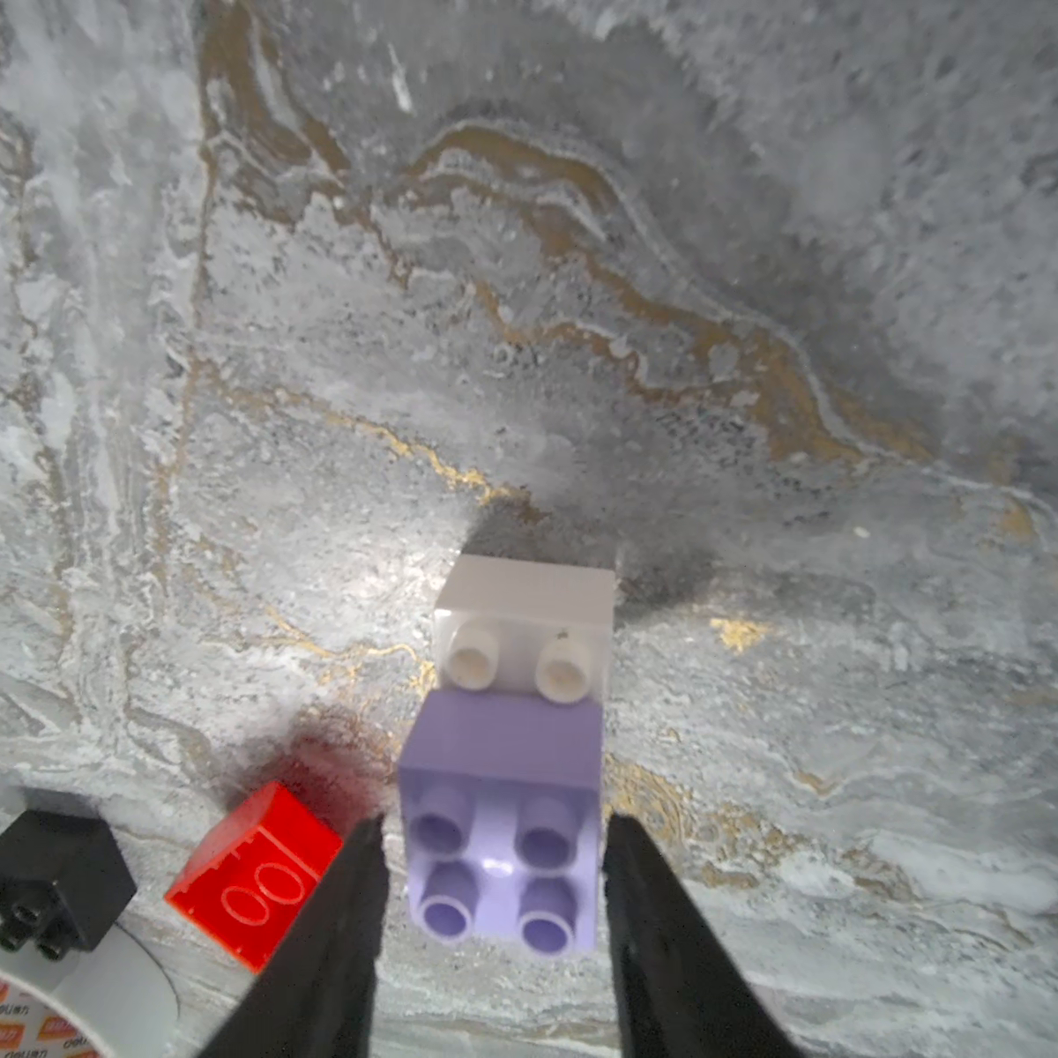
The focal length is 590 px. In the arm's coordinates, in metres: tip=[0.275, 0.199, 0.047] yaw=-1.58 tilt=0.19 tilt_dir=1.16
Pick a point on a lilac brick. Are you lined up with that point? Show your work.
Lilac brick: at (495, 869)
Where the gripper would land: (506, 855)
Error right in the image ≈ -0.001 m
Error up in the image ≈ 0.005 m (measured parallel to the ground, though from here the point appears below the landing spot)
Image right, in the arm's axes = (cos(yaw), sin(yaw)) = (cos(-1.58), sin(-1.58)) = (-0.009, -1.000)
Image up, in the arm's axes = (-sin(yaw), cos(yaw)) = (1.000, -0.009)
Move = error right * image right + error up * image up = -0.001 * (-0.009, -1.000) + 0.005 * (1.000, -0.009) = (0.005, 0.001) m
Target = tip + move = (0.275, 0.199) + (0.005, 0.001) = (0.280, 0.200) m
Distance to move = sqrt(0.005^2 + 0.001^2) = 0.005 m
Lined up (within 0.02 m)? 0.005 < 0.02, so yes
